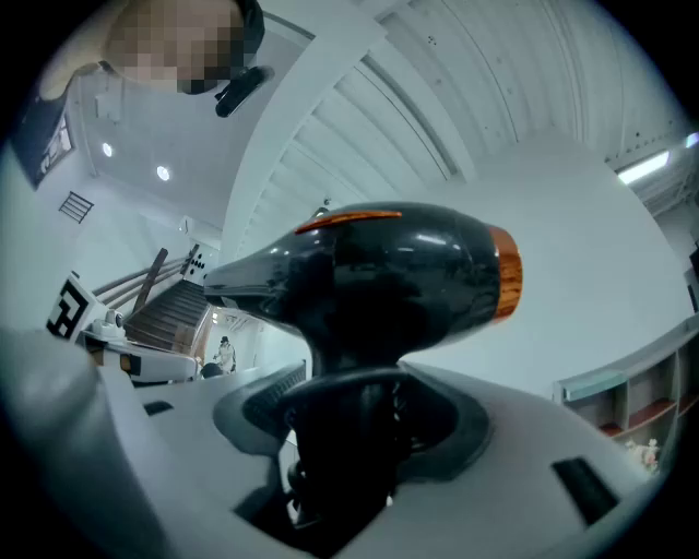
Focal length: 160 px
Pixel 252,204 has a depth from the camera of 1.440 meters.
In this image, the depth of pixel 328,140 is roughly 1.047 meters.
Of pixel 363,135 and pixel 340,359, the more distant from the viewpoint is pixel 363,135.
